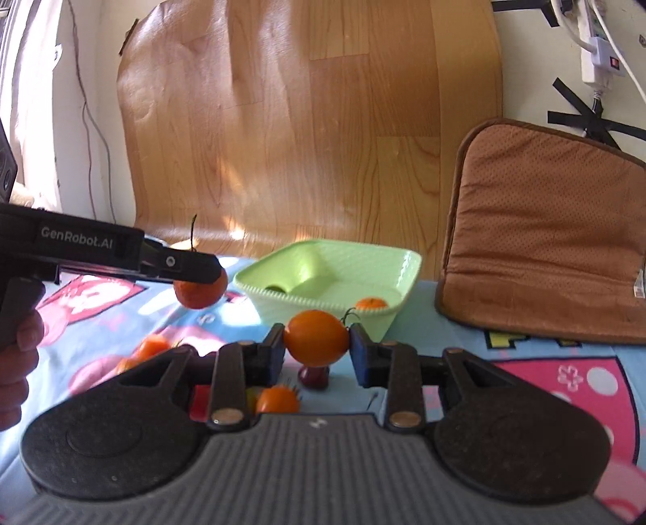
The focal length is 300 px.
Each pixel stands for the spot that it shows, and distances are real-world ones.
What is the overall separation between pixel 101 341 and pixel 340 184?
0.393 m

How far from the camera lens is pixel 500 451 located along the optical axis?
1.58 inches

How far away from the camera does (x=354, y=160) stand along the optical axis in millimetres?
420

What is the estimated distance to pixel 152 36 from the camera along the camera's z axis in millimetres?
443

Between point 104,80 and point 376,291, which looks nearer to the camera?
point 376,291

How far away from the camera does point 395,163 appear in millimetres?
403

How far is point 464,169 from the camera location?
1.168 feet

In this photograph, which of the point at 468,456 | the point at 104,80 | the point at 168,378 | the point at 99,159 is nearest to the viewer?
the point at 468,456

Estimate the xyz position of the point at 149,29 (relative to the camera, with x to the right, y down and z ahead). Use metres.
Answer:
(-0.364, -0.505, 0.440)

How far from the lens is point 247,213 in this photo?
535mm

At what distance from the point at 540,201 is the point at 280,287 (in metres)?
0.368

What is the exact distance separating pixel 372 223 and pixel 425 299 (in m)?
0.155

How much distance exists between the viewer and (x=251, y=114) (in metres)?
0.448

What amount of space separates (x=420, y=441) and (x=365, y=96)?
1.341ft

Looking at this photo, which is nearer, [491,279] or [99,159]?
[491,279]

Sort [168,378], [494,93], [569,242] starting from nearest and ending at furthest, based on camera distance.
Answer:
1. [168,378]
2. [494,93]
3. [569,242]

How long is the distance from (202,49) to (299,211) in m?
0.362

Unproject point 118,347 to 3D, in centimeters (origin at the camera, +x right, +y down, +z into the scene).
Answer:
(-21.3, 9.6, 26.5)

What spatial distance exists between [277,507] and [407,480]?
0.86 inches

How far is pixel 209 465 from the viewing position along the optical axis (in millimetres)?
41

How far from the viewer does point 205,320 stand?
32.0 centimetres

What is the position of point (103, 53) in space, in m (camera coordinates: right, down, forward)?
(-0.579, -0.562, 0.521)
